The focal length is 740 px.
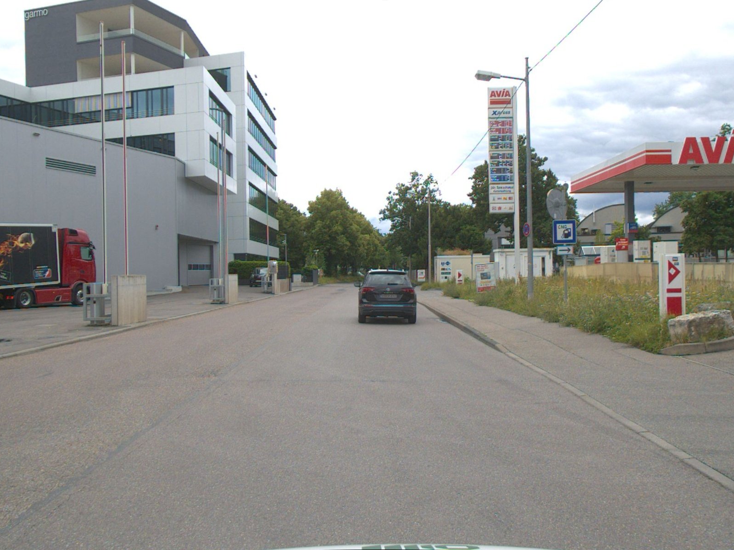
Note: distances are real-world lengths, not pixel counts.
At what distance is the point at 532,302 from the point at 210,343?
396 inches

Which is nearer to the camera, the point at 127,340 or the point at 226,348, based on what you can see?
the point at 226,348

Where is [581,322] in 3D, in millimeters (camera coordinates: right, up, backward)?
(4668, -988, -16038)

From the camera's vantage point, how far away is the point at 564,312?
18.3 meters

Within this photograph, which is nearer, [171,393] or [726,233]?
[171,393]

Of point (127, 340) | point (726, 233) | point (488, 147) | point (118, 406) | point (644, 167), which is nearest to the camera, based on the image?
point (118, 406)

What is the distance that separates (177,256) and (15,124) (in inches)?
620

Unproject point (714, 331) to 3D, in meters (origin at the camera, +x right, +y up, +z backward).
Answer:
(5.94, -0.92, -12.56)

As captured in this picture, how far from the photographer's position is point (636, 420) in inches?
299

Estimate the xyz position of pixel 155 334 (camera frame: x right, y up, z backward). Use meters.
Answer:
(-5.34, -1.43, -18.84)

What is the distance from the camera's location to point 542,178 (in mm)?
69959

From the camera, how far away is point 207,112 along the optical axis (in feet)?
186

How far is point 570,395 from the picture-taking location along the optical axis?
9168 millimetres

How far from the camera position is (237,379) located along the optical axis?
10.6m

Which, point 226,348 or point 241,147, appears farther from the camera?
point 241,147

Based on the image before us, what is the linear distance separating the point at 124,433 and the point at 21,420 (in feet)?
4.77

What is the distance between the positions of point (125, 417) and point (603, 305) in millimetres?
10909

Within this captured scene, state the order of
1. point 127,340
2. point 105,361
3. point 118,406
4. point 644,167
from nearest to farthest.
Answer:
1. point 118,406
2. point 105,361
3. point 127,340
4. point 644,167

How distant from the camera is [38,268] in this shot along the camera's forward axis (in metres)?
36.4

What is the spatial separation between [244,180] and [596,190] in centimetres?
4471

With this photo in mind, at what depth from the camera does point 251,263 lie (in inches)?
2663

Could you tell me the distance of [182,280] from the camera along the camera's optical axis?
63977 millimetres

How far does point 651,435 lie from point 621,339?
7.36 metres
